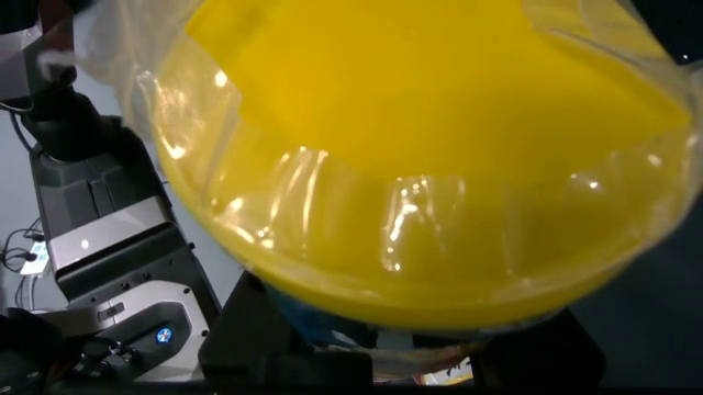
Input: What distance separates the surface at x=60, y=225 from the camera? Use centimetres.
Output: Estimated at 46.5 cm.
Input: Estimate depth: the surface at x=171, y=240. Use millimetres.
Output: Looks like 472 mm.
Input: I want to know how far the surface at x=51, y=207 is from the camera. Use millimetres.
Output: 479 mm.
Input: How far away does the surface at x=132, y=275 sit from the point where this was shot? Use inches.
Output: Estimated at 17.7 in.
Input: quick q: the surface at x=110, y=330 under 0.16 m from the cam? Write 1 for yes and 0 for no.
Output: 0
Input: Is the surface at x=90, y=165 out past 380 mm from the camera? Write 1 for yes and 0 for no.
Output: 1
